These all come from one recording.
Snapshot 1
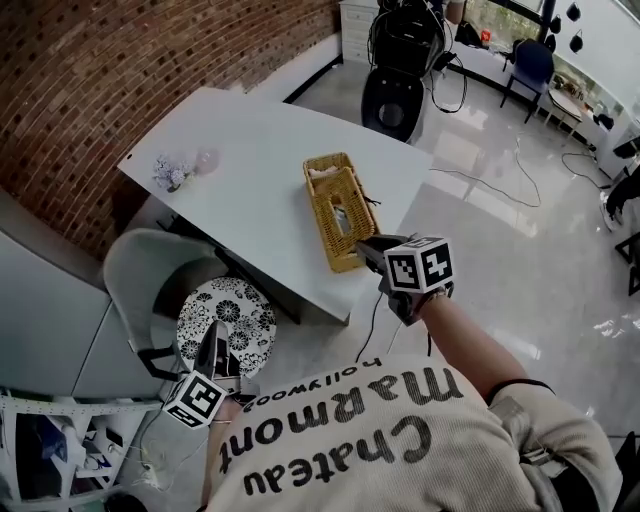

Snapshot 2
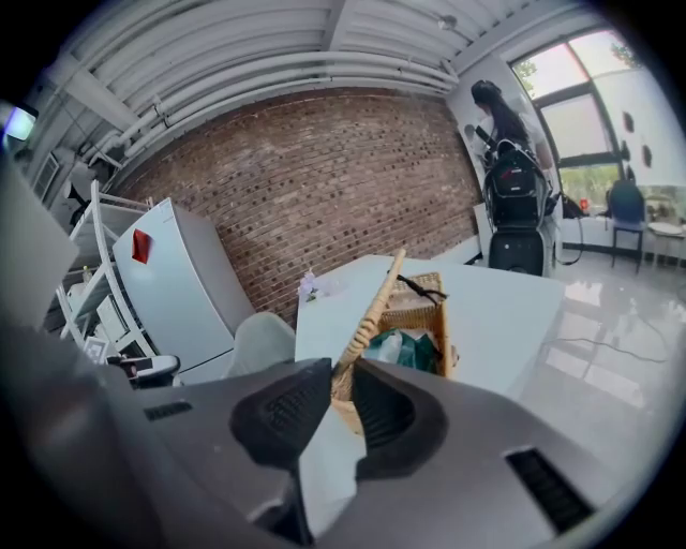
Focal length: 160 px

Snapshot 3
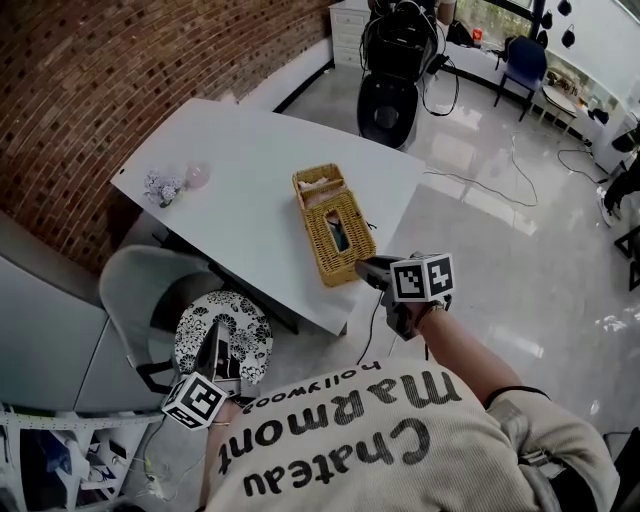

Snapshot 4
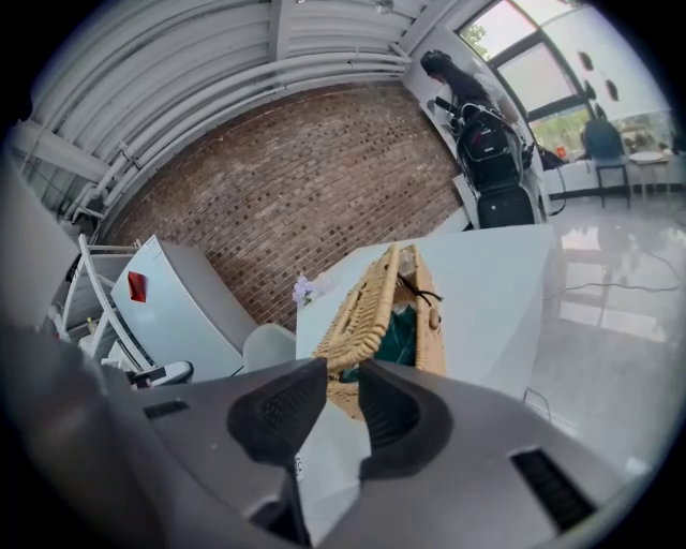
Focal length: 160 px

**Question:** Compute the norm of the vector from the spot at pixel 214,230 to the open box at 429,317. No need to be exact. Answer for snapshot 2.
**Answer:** about 1.5 metres

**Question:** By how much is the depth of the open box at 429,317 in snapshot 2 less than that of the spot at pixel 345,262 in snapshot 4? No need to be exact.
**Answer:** 0.9 metres

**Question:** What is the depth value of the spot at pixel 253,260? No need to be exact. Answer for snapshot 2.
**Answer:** about 1.3 metres

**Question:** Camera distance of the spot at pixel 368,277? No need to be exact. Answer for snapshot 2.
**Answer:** about 0.8 metres

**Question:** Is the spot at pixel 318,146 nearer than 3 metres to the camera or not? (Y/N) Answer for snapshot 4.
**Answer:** Y

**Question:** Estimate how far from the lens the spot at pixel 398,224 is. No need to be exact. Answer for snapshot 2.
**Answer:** about 1.6 metres

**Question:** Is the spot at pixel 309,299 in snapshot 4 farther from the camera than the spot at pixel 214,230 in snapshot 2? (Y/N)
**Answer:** N

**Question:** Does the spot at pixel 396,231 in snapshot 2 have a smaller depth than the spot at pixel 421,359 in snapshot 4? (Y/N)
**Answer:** N

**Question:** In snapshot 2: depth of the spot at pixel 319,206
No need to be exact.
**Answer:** about 1.3 metres

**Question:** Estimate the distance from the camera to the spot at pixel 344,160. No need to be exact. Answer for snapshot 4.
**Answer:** about 1.4 metres

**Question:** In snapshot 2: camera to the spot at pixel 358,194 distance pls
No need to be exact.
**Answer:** about 1.4 metres

